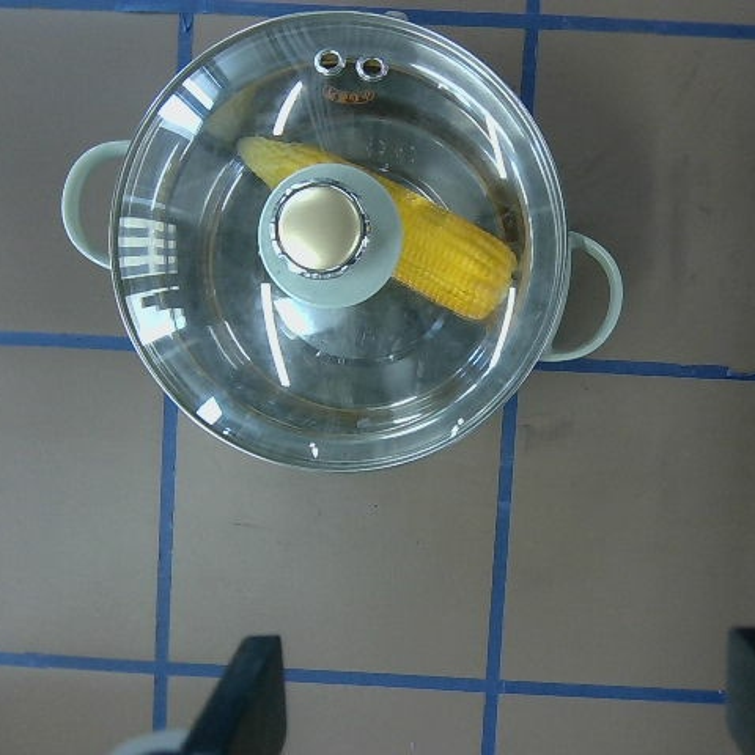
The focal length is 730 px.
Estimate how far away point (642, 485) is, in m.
0.52
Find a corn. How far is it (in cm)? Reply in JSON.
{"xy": [434, 265], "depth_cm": 42.0}
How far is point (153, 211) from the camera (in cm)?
39.8
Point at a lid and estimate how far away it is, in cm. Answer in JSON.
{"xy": [412, 386], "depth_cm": 44.1}
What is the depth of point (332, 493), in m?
0.52
